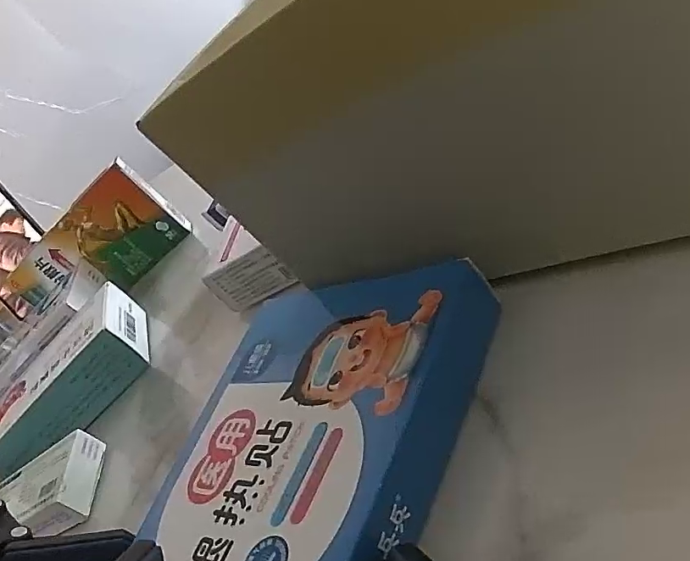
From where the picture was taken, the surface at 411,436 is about 0.152 m away.
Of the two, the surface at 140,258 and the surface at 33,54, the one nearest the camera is the surface at 140,258.
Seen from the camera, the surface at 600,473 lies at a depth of 0.143 m.
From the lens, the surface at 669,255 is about 0.176 m away.
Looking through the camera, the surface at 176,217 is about 0.496 m away.
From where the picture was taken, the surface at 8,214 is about 0.500 m away.
